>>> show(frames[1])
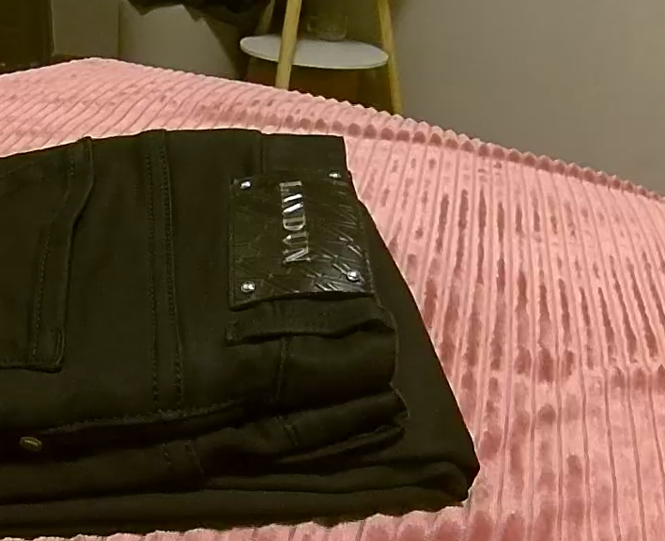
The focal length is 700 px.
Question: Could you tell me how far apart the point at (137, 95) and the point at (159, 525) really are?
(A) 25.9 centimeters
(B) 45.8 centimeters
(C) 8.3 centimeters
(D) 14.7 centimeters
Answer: B

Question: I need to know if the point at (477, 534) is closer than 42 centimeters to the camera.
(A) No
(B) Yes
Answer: B

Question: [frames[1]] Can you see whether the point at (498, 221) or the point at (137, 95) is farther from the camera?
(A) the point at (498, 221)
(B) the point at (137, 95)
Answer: B

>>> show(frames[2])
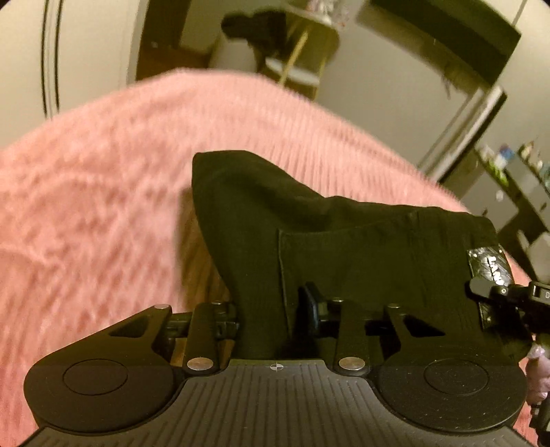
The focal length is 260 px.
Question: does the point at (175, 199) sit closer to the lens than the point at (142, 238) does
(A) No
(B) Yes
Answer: A

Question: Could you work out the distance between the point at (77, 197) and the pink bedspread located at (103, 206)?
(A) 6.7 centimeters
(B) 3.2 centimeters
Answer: B

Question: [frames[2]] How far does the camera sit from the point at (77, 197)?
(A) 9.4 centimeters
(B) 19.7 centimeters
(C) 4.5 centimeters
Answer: B

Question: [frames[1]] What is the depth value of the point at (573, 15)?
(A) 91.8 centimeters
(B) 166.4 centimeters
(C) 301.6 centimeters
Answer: B

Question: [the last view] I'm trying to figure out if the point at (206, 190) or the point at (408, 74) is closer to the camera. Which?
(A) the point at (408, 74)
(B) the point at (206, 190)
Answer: B

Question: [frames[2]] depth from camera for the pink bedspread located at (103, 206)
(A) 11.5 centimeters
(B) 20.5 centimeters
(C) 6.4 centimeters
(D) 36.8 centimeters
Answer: B

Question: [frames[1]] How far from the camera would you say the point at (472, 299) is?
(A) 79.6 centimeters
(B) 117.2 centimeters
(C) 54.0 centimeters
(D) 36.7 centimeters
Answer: D

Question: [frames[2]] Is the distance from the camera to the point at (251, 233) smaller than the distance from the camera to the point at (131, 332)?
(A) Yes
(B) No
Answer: B

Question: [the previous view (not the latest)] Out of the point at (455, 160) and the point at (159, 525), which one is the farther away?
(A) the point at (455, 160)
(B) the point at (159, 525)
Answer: A

